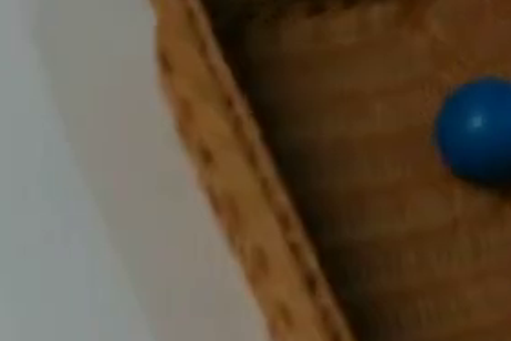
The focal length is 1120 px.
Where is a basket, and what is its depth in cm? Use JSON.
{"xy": [305, 321], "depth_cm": 40.5}
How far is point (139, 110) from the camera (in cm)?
48.5
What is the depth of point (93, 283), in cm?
43.5
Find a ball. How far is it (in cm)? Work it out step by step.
Position in the image: (488, 130)
Edge pixels: (470, 179), (509, 82)
Size in pixels = √((509 - 470)² + (179 - 82)²) = 105 px
Physical size ≈ 4.5 cm
Distance = focal length × physical size / size in pixels = 1120 × 4.5 / 105 = 48.0 cm
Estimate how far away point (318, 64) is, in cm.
52.5
